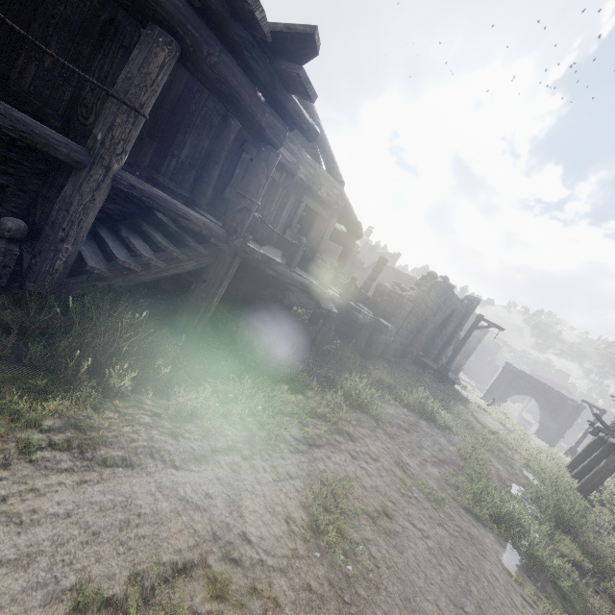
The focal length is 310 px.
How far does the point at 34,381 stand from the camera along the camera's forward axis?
300 centimetres

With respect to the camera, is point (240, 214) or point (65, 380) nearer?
point (65, 380)

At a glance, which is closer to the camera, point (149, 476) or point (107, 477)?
point (107, 477)

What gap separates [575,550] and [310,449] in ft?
20.2

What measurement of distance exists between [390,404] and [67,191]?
8.34m

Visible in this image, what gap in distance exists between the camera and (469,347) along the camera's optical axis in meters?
35.7

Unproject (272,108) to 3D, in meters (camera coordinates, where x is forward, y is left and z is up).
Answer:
(5.52, 0.63, 3.58)

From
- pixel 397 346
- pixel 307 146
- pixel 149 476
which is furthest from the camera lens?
pixel 397 346

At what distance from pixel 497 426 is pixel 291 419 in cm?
1455

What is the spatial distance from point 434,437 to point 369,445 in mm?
3305

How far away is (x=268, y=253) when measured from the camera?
6543 millimetres

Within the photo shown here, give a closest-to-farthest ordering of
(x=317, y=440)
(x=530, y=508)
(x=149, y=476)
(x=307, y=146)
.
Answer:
(x=149, y=476) < (x=317, y=440) < (x=530, y=508) < (x=307, y=146)

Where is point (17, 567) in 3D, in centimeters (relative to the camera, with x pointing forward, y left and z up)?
(175, 165, -148)

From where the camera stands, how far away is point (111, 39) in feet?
16.8

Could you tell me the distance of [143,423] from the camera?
321cm

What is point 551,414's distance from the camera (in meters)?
31.6

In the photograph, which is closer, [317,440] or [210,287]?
[317,440]

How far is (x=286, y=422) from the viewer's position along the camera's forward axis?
480cm

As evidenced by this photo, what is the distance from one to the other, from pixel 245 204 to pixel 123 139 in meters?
2.12

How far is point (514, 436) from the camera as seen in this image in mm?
14102

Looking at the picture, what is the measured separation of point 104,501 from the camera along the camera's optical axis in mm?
2299

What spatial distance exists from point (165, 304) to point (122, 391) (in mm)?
3312

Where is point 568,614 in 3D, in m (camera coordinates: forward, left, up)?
(4.32, -3.66, -4.31)
